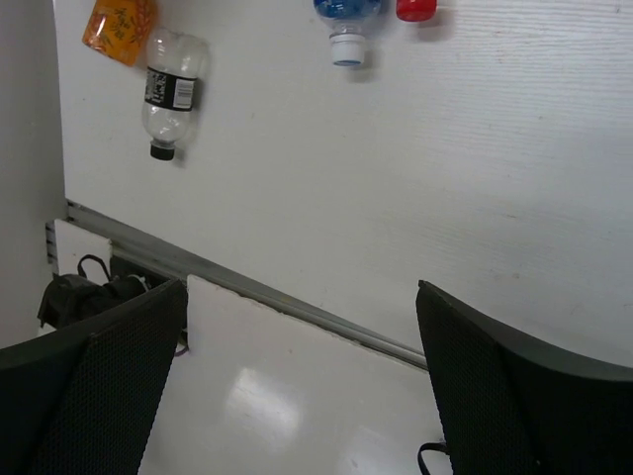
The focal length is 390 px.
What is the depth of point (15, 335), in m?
0.789
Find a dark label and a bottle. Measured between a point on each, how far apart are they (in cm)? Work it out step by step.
Dark label: at (168, 91), depth ~ 45.5 cm
Bottle: at (174, 53), depth ~ 43.9 cm
Offset in the image plane ~ 3.9 cm
Depth offset = 45.5 - 43.9 = 1.6 cm
Distance = sqrt(offset in the image plane**2 + depth offset**2) = sqrt(3.9**2 + 1.6**2) = 4.2 cm
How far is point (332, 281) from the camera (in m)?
0.439
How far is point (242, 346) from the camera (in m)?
0.532
